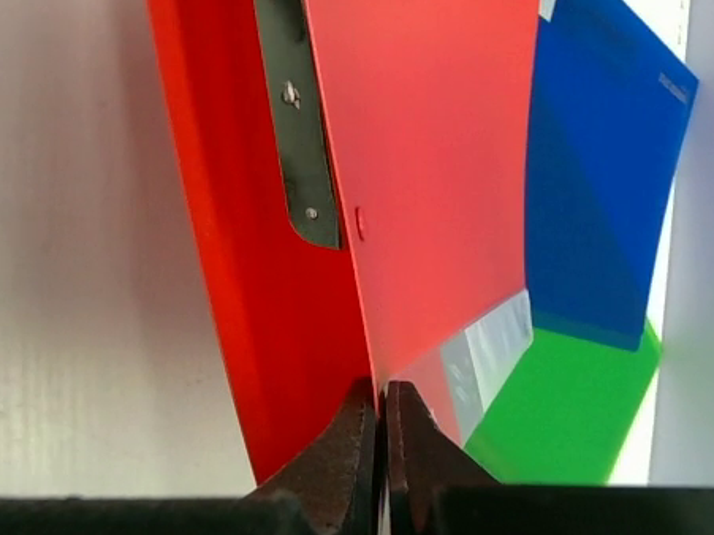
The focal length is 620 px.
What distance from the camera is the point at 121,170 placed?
0.252 meters

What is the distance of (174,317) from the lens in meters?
0.269

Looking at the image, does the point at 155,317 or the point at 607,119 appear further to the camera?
the point at 607,119

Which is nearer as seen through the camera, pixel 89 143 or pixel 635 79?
pixel 89 143

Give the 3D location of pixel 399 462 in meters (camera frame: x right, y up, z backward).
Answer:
(0.006, -0.029, -0.092)

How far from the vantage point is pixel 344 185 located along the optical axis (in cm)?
13.7

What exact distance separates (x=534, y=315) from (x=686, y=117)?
0.854 feet

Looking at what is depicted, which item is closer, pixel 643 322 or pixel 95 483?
pixel 95 483

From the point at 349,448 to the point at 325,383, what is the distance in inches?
1.63

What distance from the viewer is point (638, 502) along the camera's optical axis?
0.033m

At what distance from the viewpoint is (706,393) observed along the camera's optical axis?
0.533m

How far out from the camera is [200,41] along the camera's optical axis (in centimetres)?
12.7

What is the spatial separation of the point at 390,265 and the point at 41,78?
0.515 ft

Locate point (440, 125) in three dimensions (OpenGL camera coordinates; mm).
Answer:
(28, 46, -205)

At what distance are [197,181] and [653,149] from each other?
0.470 metres

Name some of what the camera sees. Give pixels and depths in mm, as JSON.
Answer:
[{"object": "metal binder clip", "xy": [290, 78], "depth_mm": 128}]

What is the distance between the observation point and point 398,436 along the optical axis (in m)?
0.104

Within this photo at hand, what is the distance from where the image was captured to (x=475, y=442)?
1.292 feet
